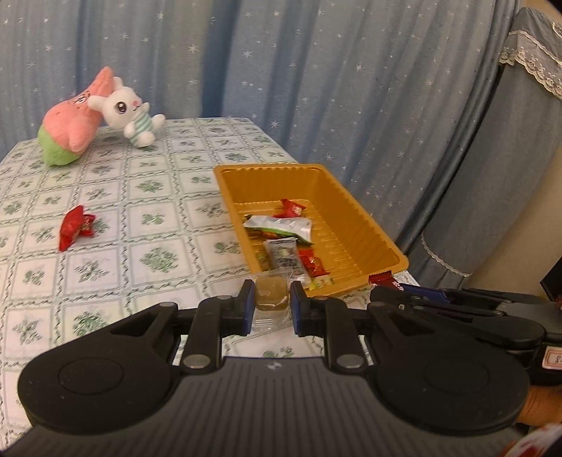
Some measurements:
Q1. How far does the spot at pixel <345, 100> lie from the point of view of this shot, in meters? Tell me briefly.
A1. 0.851 metres.

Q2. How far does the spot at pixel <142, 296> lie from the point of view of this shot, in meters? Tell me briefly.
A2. Around 0.285 metres.

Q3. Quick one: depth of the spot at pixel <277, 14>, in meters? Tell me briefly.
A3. Looks like 0.623 metres.

